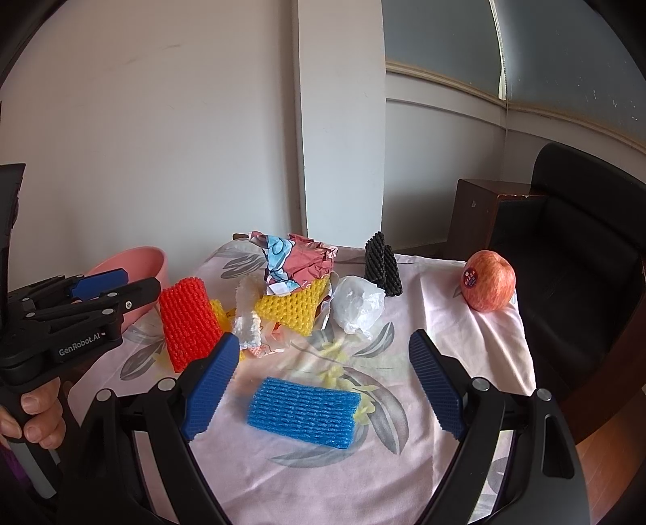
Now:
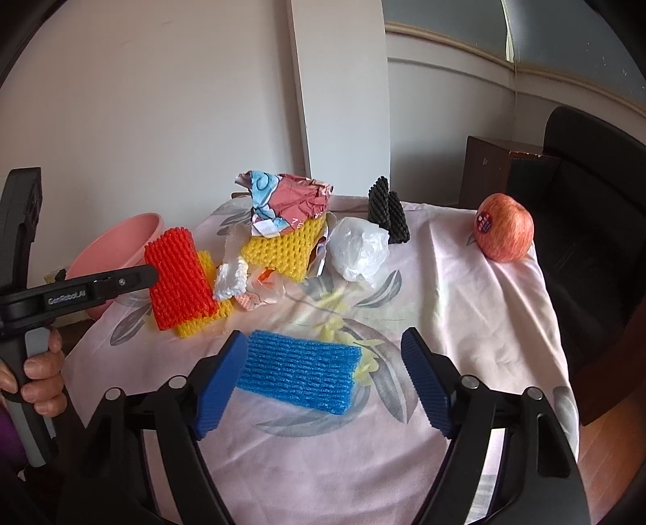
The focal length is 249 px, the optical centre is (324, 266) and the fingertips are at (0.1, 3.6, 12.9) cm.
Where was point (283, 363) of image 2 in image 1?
[294, 407]
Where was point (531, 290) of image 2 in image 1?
[509, 337]
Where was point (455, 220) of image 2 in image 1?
[443, 273]
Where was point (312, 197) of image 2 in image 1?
[320, 260]
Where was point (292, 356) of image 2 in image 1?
[301, 401]
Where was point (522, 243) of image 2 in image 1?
[504, 295]
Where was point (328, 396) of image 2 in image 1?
[334, 434]
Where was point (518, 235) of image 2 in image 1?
[500, 289]
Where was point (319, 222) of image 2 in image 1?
[324, 280]
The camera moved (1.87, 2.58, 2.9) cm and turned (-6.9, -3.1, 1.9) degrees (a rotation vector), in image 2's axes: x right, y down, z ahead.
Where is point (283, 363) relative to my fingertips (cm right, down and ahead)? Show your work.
In image 1: (294, 407)
Lens distortion: noticeable, but triangulation still works here
Without the rotation = (294, 407) rotated by (6.9, 3.1, -1.9) degrees = (313, 370)
Parallax in x = 313 - 283 = 30 px
Pixels from centre = 313 - 324 = -11 px
Depth = (focal length × move right - pixels from centre × move ahead) / parallax = (249 × 1.87 - (-11) × 2.9) / 30 = (465.63 - (-31.9)) / 30 = 497.53 / 30 = 16.6 cm
Right of the camera ≈ -2.9 cm
Down from the camera ≈ 6.9 cm
Offset = (right, down, depth) - fingertips = (-2.9, 6.9, 16.6) - (0.1, 3.6, 12.9) = (-3.0, 3.3, 3.7) cm
Would closing now pinch that exact spot? no
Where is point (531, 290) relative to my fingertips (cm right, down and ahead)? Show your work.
In image 1: (509, 337)
Lens distortion: too large to triangulate
Depth by eye ≈ 20.1 cm
Right of the camera ≈ 22.6 cm
Down from the camera ≈ 2.7 cm
Offset = (right, down, depth) - fingertips = (22.6, 2.7, 20.1) - (0.1, 3.6, 12.9) = (22.5, -0.9, 7.2) cm
Would closing now pinch that exact spot? no
